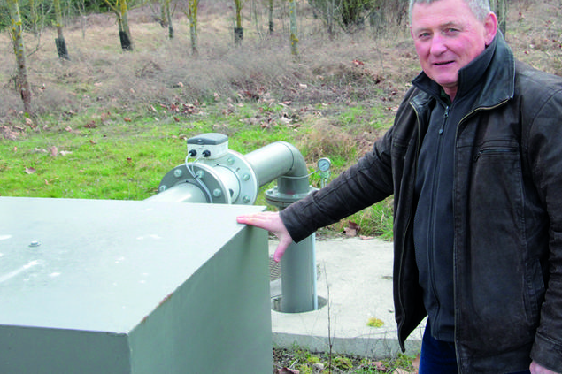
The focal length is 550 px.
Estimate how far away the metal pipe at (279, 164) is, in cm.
285.2
